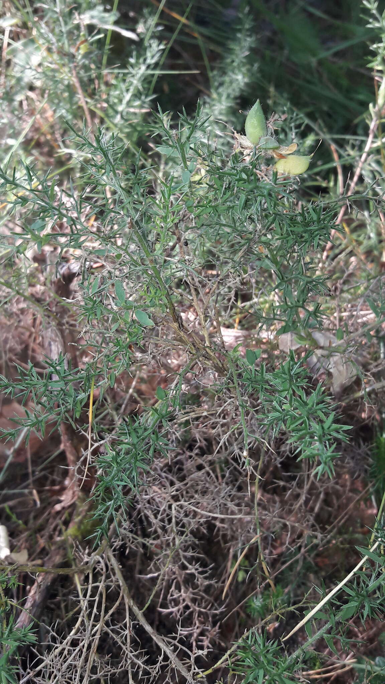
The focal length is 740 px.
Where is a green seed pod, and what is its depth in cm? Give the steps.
Location: (255, 124)
Edges: (254, 144), (257, 100)
Size in pixels = √((257 − 254)² + (144 − 100)²) = 44 px
Actual size ≈ 1.6 cm
Distance = focal length × actual size ÷ size in pixels = 740 × 1.6 ÷ 44 = 26.9 cm
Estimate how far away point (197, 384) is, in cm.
33.4
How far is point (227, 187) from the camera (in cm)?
26.8
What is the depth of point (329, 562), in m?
0.354
